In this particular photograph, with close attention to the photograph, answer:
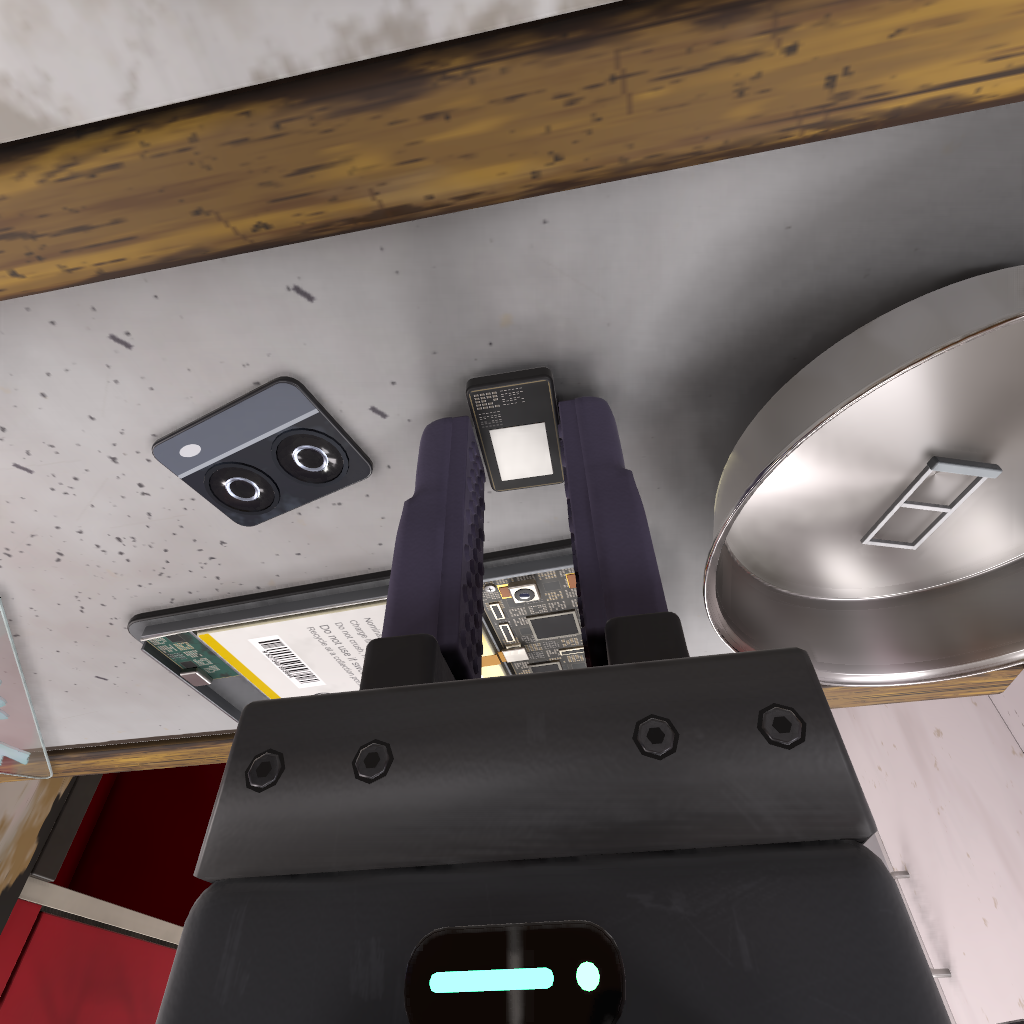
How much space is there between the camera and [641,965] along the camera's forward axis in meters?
0.050

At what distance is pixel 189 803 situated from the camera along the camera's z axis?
1.254 metres

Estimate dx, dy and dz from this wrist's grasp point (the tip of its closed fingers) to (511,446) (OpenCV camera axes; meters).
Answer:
(-0.002, 0.002, 0.000)

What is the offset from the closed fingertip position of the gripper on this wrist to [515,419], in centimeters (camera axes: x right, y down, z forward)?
(-0.1, -0.3, -0.5)

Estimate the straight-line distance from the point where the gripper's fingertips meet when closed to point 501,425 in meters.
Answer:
0.006

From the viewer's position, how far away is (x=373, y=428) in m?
0.134

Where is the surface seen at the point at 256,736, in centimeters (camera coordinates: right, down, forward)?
(-3.1, 2.7, 7.1)

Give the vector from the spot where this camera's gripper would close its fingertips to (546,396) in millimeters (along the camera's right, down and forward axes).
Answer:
(5, -7, -9)

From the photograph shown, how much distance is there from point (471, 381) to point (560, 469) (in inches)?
1.16

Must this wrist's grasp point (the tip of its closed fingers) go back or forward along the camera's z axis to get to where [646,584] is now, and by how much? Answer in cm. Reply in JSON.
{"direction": "back", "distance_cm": 4.1}

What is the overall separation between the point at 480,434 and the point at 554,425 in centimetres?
1.6

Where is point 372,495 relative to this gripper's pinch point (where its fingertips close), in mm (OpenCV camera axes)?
(-37, 12, 19)

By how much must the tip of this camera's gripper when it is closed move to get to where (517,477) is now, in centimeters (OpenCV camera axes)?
(0.0, 0.8, 0.7)

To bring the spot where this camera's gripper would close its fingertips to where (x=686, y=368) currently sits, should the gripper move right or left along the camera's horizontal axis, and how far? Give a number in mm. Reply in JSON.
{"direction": "right", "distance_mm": 35}

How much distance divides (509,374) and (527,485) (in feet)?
0.094

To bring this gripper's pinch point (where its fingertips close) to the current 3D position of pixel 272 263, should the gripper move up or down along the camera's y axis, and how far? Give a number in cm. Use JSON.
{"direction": "up", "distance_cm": 2.8}

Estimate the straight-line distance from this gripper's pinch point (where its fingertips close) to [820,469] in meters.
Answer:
0.068

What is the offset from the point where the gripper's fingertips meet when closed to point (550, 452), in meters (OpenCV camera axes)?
(0.007, 0.003, 0.002)

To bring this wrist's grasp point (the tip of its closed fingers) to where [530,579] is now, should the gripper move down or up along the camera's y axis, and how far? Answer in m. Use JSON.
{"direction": "down", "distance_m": 0.035}

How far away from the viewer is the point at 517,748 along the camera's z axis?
6.5 centimetres
